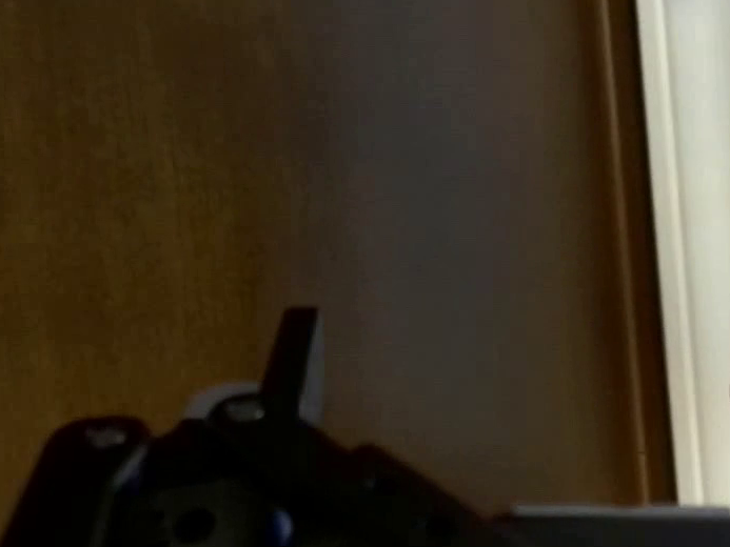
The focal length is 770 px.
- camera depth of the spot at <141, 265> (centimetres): 23
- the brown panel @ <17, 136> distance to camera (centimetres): 21
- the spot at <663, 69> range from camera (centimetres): 31
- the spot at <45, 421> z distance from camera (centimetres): 22
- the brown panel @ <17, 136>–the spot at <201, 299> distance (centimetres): 7
